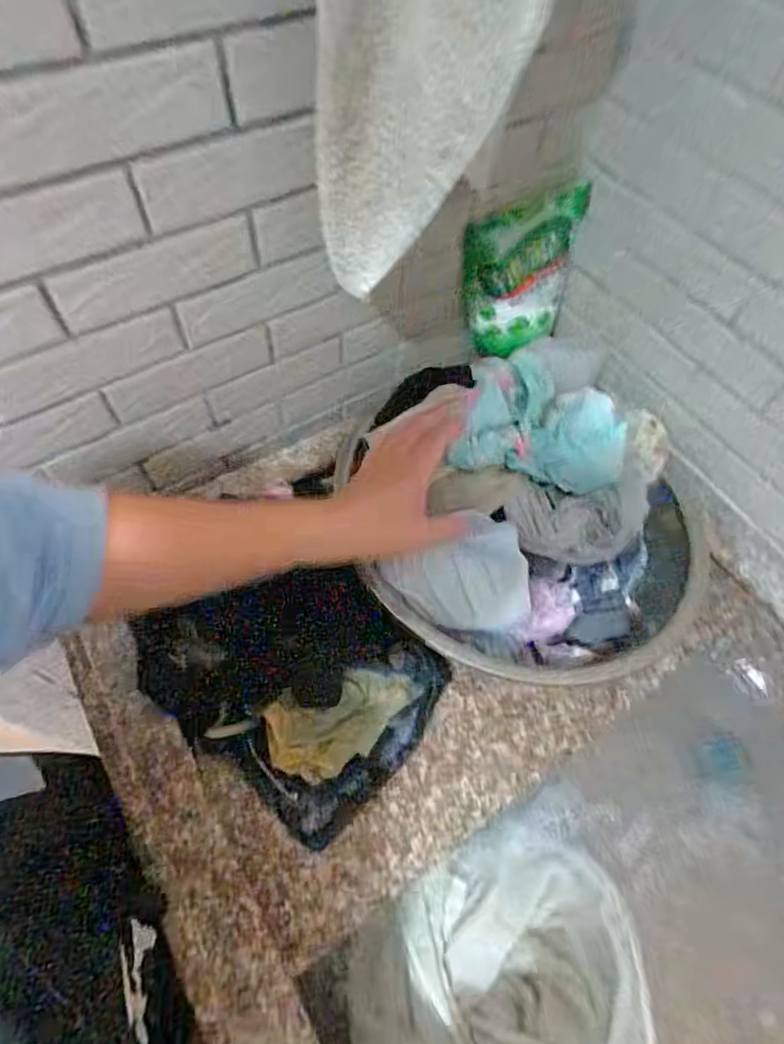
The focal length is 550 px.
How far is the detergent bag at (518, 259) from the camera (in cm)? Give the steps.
Edges: (590, 182), (481, 356)
Actual size ≈ 23.1 cm
Size in pixels = sqrt((590 - 481)^2 + (356 - 182)^2) = 205 px
Depth = focal length * actual size / size in pixels = 550 * 23.1 / 205 = 62.0 cm
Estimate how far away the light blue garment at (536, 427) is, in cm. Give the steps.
Edges: (448, 452), (625, 451)
Actual size ≈ 15.9 cm
Size in pixels = sqrt((625 - 448)^2 + (452 - 451)^2) = 177 px
Depth = focal length * actual size / size in pixels = 550 * 15.9 / 177 = 49.4 cm
